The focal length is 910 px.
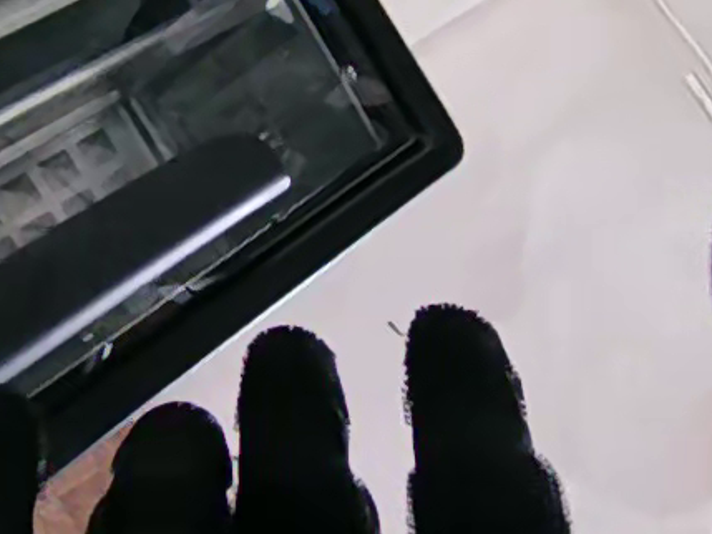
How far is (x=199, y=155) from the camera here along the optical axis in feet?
0.846

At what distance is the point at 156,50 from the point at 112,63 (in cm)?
1.3

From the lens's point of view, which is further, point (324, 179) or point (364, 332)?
point (364, 332)

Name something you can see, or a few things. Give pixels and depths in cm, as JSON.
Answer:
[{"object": "door handle", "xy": [58, 307], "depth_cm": 23.6}]

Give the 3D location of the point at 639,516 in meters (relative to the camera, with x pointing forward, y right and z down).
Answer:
(0.645, 0.193, 0.167)

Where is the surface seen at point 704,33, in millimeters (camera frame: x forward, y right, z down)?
(718, 284, -190)

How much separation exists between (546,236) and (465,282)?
3.01 inches

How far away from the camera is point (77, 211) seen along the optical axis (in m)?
0.246

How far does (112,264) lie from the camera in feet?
0.798

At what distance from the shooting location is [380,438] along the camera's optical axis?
0.606m

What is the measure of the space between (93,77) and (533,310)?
45.4 cm

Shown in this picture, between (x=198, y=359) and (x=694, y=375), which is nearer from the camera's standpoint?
(x=198, y=359)

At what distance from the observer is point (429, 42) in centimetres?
64.9

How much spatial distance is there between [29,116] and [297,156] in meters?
0.077

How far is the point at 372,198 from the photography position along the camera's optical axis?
0.275 m

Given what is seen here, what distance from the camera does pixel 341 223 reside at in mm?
272

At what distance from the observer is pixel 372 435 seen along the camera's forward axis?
0.605 meters
